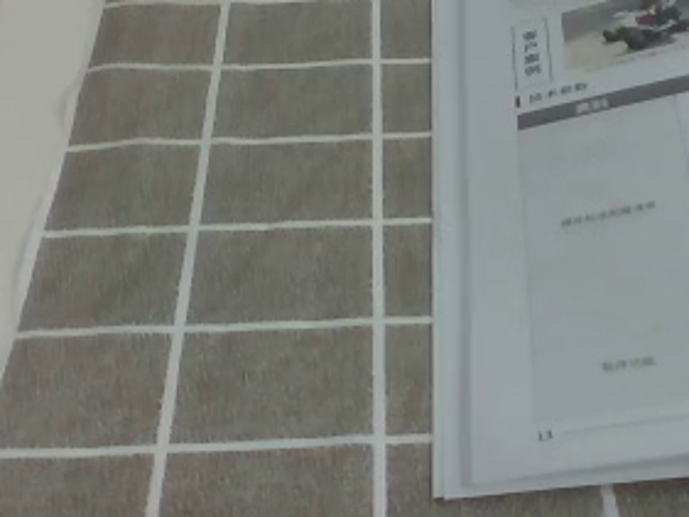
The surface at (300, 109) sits 44.4 centimeters from the camera.
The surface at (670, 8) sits 44.8 centimeters from the camera.
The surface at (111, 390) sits 35.7 centimeters from the camera.
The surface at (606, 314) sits 35.4 centimeters from the camera.
